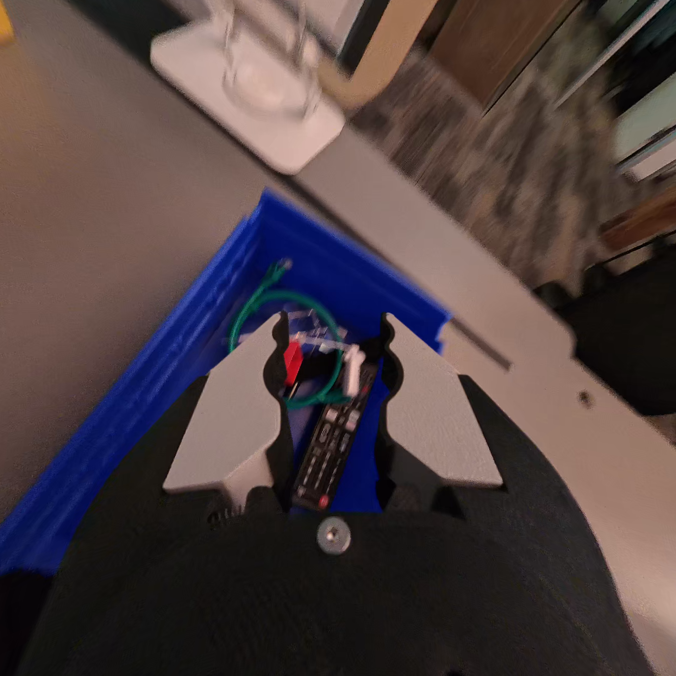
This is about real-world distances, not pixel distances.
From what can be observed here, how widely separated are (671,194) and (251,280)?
296.8cm

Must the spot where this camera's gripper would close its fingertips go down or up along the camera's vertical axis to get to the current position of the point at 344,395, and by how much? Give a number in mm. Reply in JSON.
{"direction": "down", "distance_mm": 70}

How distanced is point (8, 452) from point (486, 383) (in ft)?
1.665

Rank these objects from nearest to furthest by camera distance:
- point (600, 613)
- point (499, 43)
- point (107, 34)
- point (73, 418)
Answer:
point (600, 613) → point (73, 418) → point (107, 34) → point (499, 43)

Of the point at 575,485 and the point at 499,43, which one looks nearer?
the point at 575,485

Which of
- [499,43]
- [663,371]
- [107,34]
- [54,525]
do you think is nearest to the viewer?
[54,525]

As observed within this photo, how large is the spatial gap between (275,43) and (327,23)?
0.048 metres

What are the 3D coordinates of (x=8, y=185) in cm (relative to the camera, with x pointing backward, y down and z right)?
(-26.0, -14.0, -30.2)

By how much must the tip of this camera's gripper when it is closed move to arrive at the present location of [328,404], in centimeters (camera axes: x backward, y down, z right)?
(-13.9, 8.2, -0.8)

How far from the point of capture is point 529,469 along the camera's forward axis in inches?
2.55

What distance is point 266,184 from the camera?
366 millimetres

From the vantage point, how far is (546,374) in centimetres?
47.4

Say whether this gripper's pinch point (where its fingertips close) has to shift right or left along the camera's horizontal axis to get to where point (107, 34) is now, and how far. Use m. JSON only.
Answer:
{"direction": "left", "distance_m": 0.273}

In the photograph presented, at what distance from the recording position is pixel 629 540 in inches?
18.70

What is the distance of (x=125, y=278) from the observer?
0.275 m

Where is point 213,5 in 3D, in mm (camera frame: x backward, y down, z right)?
(-346, -405, -152)

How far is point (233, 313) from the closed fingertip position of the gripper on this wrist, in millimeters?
183

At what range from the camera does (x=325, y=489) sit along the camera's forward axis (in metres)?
0.266

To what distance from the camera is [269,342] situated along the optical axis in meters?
0.109

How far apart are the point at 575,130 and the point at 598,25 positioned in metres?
3.056

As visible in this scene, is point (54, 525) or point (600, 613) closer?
point (600, 613)

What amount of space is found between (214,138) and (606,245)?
9.938ft

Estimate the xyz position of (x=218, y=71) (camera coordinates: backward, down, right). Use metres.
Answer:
(-0.380, -0.357, -0.160)

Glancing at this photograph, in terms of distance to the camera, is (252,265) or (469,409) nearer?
(469,409)

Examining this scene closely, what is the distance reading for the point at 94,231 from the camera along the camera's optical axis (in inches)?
10.87

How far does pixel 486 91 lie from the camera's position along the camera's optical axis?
200.0 centimetres

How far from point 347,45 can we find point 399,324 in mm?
281
